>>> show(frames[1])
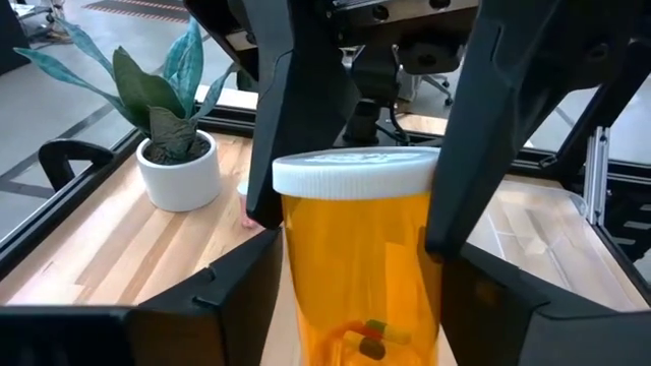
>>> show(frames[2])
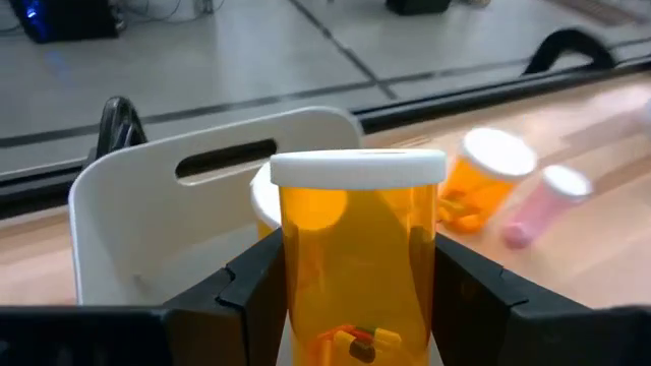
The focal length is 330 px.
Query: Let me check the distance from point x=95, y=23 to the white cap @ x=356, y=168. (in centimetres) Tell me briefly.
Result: Around 264.8 cm.
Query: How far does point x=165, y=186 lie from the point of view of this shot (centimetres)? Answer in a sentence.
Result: Its depth is about 17.6 cm.
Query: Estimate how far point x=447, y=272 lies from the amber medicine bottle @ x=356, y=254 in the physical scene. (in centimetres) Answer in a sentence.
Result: I'd say 2.3 cm.
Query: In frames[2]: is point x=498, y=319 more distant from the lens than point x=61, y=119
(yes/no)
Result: No
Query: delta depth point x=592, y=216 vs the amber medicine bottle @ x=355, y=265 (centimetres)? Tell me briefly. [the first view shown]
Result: About 43.2 cm further away.
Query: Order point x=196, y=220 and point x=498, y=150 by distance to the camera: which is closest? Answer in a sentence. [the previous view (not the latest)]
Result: Point x=498, y=150 is closer.
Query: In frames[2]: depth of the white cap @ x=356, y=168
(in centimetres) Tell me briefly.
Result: 7.3 cm, roughly.
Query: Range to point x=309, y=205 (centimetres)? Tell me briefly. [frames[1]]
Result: 7.6 cm from the camera.
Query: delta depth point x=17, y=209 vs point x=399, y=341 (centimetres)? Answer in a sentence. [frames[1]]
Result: Point x=17, y=209 is 146.5 cm farther back.
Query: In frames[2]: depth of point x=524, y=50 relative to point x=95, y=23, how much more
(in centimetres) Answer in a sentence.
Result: That's about 82.9 cm.
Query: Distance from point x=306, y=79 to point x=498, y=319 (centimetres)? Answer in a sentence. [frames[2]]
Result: They're about 214.8 cm apart.
